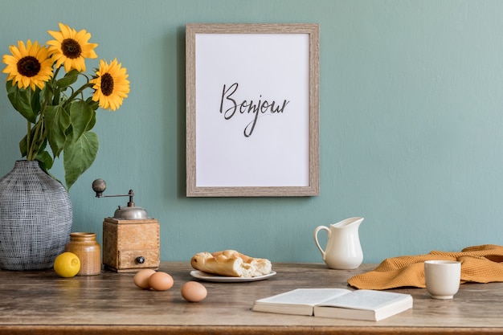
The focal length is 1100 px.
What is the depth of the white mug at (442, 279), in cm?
257.5
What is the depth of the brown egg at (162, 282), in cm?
265.1
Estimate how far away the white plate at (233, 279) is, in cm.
278.1
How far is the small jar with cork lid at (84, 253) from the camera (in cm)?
288.7
